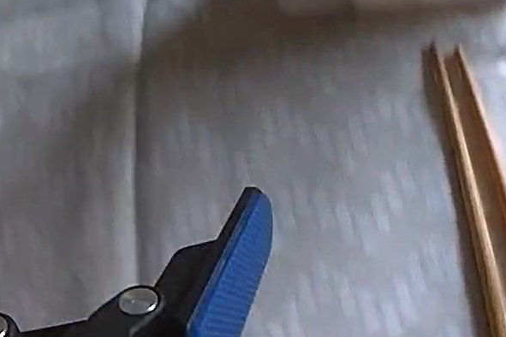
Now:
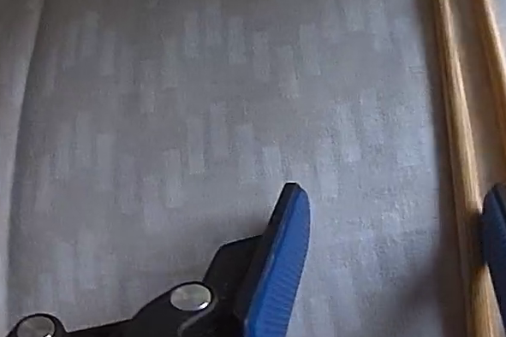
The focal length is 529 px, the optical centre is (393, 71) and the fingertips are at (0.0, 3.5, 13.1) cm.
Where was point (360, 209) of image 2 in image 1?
[406, 240]
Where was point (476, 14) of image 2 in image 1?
[469, 101]
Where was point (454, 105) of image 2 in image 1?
[462, 164]
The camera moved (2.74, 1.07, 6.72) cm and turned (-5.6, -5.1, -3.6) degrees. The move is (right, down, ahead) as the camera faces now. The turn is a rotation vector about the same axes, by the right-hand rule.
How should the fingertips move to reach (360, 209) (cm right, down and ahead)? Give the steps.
In image 1: (406, 240)
Lens distortion: small
Without the rotation = (406, 240) rotated by (5.6, 5.1, 3.6) degrees = (444, 187)
Parallax in x = 444 - 360 = 84 px
Pixels from centre = 444 - 393 = 51 px
Depth = (focal length · move right - pixels from centre · move ahead) / parallax = (529 · 2.74 - 51 · 6.72) / 84 = (1449.46 - 342.72) / 84 = 1106.74 / 84 = 13.2 cm
Right of the camera = (x - centre x) · depth / focal length = (360 - 393) · 13.2 / 529 = -0.8 cm
Down from the camera = (y - centre y) · depth / focal length = (209 - 71) · 13.2 / 529 = 3.4 cm
From the fingertips = (right, down, depth) - fingertips = (-0.8, 3.4, 13.2) - (0.0, 3.5, 13.1) = (-0.8, -0.1, 0.1) cm
If I closed now, would that point be between the fingertips? yes
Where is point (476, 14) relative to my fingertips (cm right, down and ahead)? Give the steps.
In image 1: (469, 101)
Lens distortion: small
Without the rotation = (469, 101) rotated by (5.6, 5.1, 3.6) degrees = (517, 56)
Parallax in y = 56 - 14 = 42 px
Pixels from centre = 56 - 71 = -15 px
Depth = (focal length · move down - pixels from centre · move ahead) / parallax = (529 · 1.07 - (-15) · 6.72) / 42 = (566.03 - (-100.8)) / 42 = 666.83 / 42 = 15.9 cm
Right of the camera = (x - centre x) · depth / focal length = (476 - 393) · 15.9 / 529 = 2.5 cm
Down from the camera = (y - centre y) · depth / focal length = (14 - 71) · 15.9 / 529 = -1.7 cm
From the fingertips = (right, down, depth) - fingertips = (2.5, -1.7, 15.9) - (0.0, 3.5, 13.1) = (2.5, -5.2, 2.8) cm
If I closed now, would that point be between the fingertips? no
